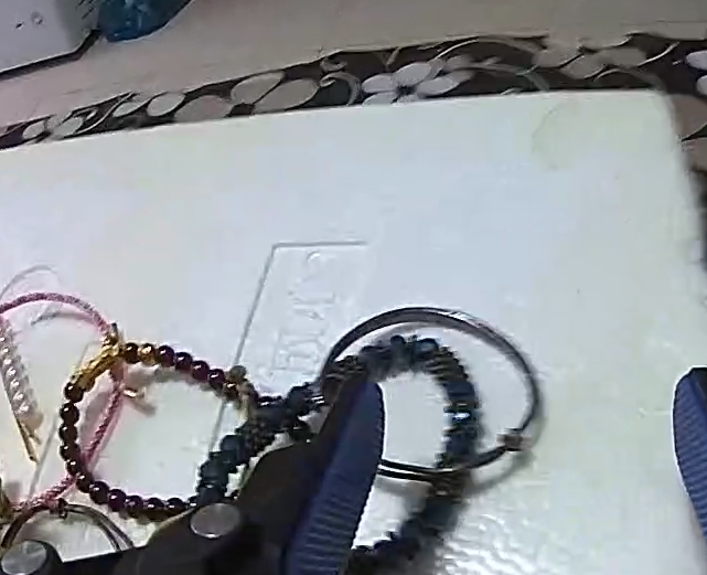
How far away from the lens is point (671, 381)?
0.140 metres

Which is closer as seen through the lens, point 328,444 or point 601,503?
point 328,444

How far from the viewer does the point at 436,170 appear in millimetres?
206

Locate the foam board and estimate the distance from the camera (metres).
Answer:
[478, 184], 0.197 metres

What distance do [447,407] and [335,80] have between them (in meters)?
0.332

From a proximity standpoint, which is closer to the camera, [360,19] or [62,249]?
[62,249]

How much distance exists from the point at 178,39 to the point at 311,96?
1.321 m

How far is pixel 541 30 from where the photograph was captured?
1.227 metres

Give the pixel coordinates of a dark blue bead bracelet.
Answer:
(461, 416)

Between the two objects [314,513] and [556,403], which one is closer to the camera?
[314,513]

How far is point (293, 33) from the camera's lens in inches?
56.87

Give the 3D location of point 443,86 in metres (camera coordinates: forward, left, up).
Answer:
(0.404, -0.053, 0.124)

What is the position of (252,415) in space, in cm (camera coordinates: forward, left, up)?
(15.8, 2.5, -3.0)

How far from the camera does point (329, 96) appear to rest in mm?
427

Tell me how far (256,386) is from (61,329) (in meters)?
0.077

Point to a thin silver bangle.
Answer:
[522, 372]

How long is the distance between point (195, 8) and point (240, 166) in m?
1.661

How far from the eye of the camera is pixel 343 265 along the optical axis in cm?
19.0

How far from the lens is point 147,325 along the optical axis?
0.194m

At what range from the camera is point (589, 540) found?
0.124 metres
